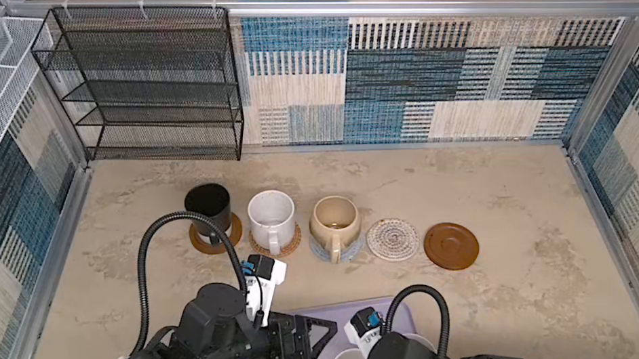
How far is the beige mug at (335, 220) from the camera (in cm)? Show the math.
Real size ≈ 10.8 cm
Opposite edges: (320, 197), (350, 242)
Apparent size = sqrt((350 - 320)^2 + (242 - 197)^2) = 54 px
Focal length ≈ 510 px
Depth = focal length * real size / apparent size = 510 * 10.8 / 54 = 102.0 cm
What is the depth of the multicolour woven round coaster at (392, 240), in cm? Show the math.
Real size ≈ 10.7 cm
Opposite edges: (373, 222), (410, 259)
Apparent size = sqrt((410 - 373)^2 + (259 - 222)^2) = 52 px
Depth = focal length * real size / apparent size = 510 * 10.7 / 52 = 104.9 cm
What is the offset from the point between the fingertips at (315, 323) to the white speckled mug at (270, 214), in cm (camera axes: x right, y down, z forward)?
-8.6, -15.0, 28.8
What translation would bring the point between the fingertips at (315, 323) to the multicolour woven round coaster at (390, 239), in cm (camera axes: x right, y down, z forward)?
15.8, -9.8, 30.4
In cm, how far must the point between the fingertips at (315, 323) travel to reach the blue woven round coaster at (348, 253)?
30.2
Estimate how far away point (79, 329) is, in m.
0.95
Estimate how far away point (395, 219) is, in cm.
108.3
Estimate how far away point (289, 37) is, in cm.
103.9
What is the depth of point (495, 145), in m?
1.25
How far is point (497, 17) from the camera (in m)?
1.02
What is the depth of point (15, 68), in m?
0.82
